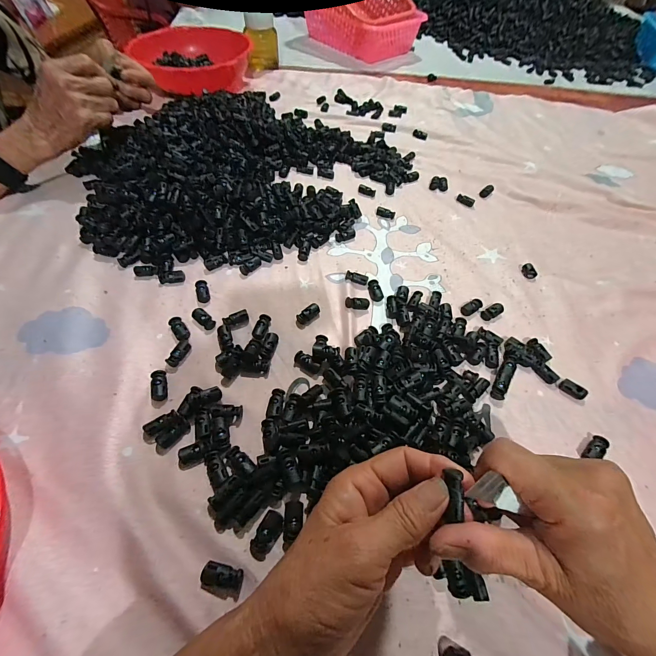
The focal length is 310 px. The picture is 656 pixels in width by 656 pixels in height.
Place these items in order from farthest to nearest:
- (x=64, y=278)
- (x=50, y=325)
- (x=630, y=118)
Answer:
(x=630, y=118) → (x=64, y=278) → (x=50, y=325)

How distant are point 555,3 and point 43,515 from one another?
148.2 centimetres

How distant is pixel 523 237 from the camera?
1.471 feet

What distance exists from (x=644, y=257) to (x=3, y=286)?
812 millimetres

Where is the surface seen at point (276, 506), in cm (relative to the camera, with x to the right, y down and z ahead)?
(-4.0, 14.0, 24.6)

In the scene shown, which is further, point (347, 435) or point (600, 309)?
point (600, 309)

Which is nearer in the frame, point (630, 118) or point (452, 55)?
point (630, 118)

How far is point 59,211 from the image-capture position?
423 mm

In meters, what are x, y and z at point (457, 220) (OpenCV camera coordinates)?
(0.191, -0.159, 0.462)

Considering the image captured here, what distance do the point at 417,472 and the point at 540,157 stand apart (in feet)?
2.102

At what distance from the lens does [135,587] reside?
0.214 meters

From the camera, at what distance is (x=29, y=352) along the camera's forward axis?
0.988 feet

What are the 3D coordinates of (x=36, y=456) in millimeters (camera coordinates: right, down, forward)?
(-238, 105, 255)

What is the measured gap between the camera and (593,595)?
0.503 ft

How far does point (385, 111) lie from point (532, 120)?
0.305 metres

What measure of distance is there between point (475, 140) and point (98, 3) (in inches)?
46.81

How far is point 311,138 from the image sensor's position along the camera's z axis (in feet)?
1.724

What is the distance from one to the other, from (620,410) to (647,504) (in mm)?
84

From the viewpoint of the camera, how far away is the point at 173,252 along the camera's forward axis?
379 millimetres

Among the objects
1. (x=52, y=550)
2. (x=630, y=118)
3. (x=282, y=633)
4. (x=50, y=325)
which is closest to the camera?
(x=282, y=633)

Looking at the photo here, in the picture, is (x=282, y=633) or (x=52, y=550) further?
(x=52, y=550)

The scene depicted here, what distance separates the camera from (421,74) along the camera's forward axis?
0.748 metres

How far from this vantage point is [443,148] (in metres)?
0.567
